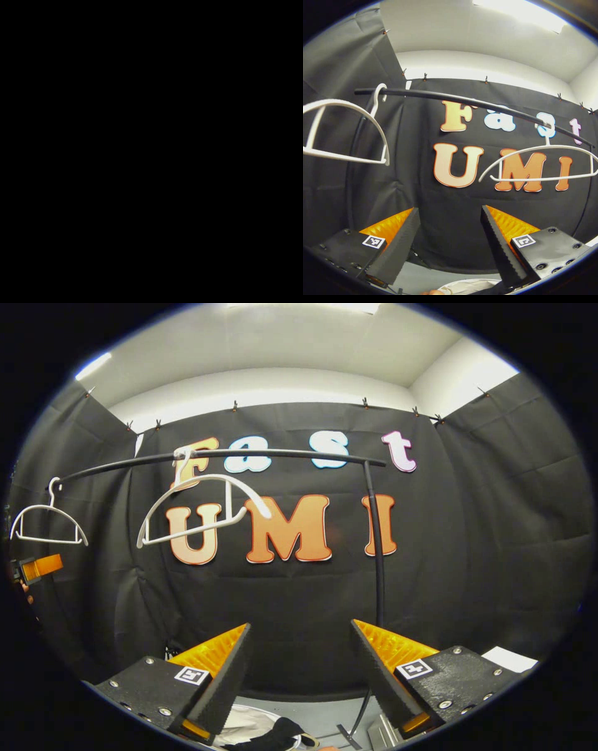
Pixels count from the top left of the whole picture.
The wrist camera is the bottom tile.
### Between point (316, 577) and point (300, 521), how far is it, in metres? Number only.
0.299

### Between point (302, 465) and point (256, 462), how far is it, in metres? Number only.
0.235

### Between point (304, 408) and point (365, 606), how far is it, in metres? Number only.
1.327

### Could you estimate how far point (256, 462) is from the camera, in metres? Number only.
0.963

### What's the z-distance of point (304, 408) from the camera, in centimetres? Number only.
103.9

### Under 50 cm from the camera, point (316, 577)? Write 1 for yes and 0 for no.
0

